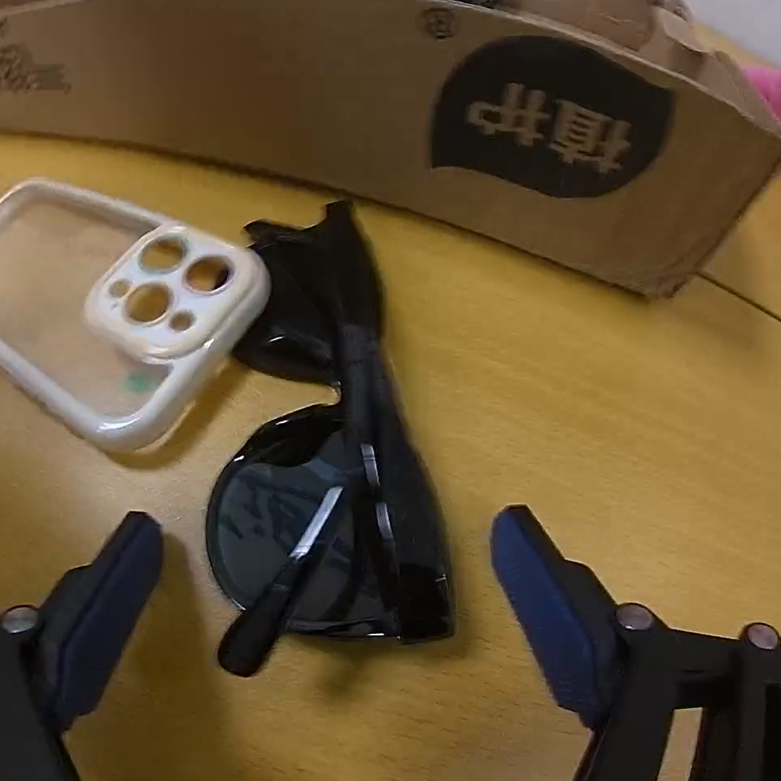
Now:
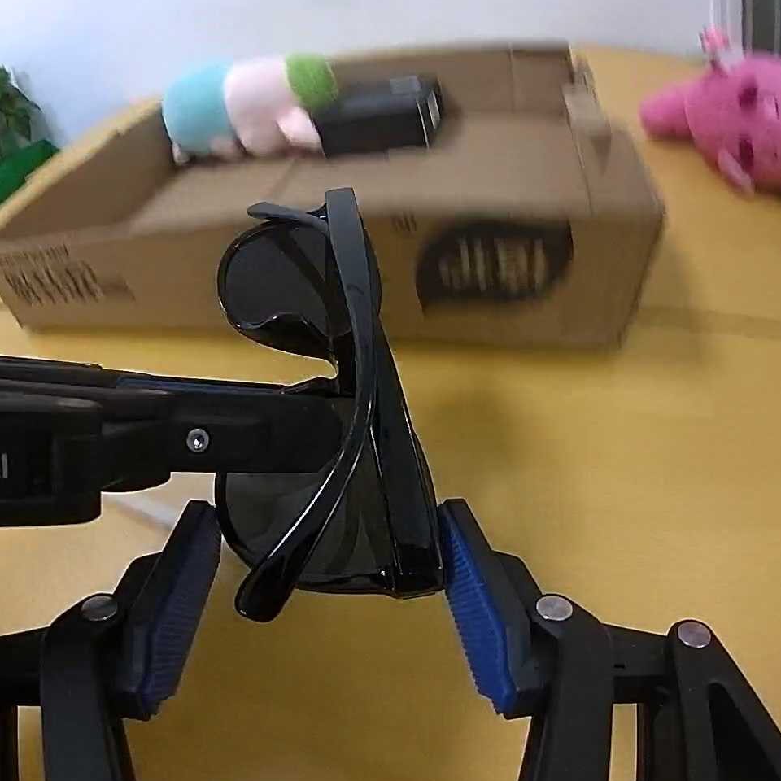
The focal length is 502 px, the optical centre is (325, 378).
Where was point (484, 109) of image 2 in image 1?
[547, 9]
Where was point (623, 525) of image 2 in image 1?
[635, 537]
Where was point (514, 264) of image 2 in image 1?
[580, 133]
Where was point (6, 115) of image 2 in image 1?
out of view
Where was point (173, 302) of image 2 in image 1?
[112, 100]
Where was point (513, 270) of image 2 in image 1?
[576, 140]
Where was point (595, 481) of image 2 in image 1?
[611, 464]
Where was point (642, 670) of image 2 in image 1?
on the gripper
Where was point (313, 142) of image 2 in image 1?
out of view
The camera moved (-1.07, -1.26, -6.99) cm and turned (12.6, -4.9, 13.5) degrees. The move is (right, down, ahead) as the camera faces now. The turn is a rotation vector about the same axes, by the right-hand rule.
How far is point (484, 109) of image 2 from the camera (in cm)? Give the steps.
In image 1: (547, 9)
Lens distortion: too large to triangulate
Estimated depth ≈ 44.0 cm
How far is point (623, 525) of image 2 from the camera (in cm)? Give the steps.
In image 1: (635, 537)
Lens distortion: too large to triangulate
Estimated depth ≈ 17.0 cm
